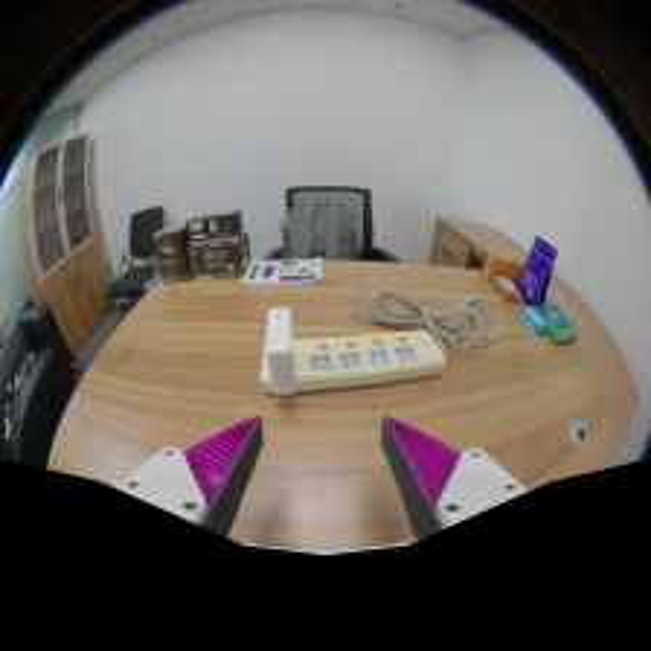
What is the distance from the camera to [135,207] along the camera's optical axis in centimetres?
142.2

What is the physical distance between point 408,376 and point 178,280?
1.968ft

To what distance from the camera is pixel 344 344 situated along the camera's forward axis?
0.374m

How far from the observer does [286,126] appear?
4.088ft

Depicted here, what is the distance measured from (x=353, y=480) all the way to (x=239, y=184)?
1.772 m

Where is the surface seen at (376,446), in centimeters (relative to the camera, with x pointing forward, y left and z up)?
(27.7, -6.0, -14.6)

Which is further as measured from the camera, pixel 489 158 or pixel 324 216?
pixel 489 158

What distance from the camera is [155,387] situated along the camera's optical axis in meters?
0.327

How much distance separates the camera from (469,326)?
47.0cm

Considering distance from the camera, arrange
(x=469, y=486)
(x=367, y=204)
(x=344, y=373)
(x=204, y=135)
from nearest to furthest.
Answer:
(x=469, y=486)
(x=344, y=373)
(x=367, y=204)
(x=204, y=135)

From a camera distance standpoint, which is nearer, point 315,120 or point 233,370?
point 233,370

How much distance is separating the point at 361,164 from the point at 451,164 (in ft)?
2.260

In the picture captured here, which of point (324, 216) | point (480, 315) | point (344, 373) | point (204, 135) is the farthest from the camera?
point (204, 135)

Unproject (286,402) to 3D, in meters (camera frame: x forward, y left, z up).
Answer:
(0.328, 0.053, -0.104)

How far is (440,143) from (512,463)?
1906 mm

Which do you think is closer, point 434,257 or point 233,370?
point 233,370

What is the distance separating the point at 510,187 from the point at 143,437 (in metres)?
1.893

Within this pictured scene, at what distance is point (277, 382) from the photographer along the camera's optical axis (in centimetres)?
28.0

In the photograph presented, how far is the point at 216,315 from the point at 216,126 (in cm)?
157.1

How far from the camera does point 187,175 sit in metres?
1.366

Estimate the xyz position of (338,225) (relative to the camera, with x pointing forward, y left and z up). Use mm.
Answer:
(1009, -53, 416)

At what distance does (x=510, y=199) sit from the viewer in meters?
1.100

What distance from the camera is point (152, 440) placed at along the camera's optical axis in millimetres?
255
